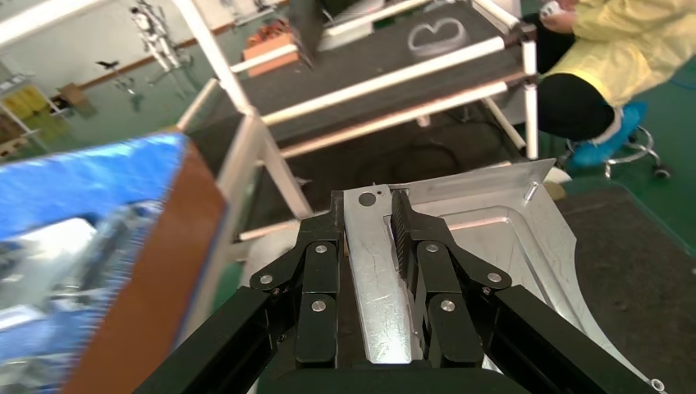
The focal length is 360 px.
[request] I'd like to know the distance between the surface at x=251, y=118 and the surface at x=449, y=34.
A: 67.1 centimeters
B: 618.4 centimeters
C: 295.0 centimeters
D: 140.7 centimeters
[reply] A
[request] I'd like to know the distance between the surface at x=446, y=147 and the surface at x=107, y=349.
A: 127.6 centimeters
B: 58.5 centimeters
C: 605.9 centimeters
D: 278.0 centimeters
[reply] A
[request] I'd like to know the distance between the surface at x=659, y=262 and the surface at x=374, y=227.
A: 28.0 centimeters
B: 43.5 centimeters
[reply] B
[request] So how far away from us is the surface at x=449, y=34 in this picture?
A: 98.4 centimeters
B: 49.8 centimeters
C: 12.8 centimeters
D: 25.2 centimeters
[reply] A
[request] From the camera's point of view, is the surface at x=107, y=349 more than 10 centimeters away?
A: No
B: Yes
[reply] B
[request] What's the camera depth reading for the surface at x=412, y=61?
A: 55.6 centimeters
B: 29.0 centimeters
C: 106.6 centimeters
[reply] C
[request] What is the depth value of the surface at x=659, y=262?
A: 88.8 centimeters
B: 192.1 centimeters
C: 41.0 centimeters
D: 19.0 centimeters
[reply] C
